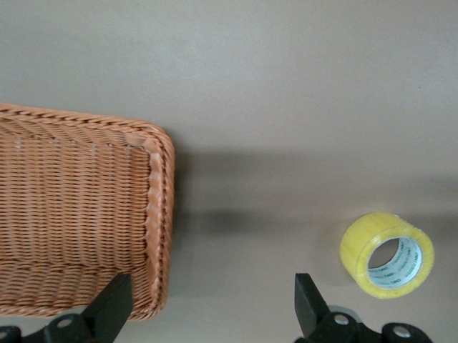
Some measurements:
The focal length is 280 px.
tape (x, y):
(387, 254)
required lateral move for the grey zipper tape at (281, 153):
not in view
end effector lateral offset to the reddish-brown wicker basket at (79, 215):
7.3 inches left
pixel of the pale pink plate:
no pale pink plate in view
